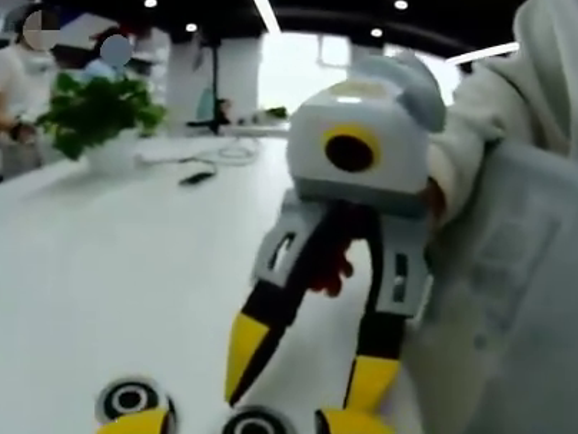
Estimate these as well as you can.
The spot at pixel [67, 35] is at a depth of 82.6 inches.
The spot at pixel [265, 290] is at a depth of 6.3 inches.
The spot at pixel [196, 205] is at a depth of 19.4 inches.
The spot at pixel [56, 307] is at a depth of 8.0 inches.
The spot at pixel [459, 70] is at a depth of 178.9 inches.
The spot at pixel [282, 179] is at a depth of 28.1 inches.
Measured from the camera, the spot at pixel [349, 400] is 4.7 inches away.
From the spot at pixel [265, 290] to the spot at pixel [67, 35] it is 137.5 inches.
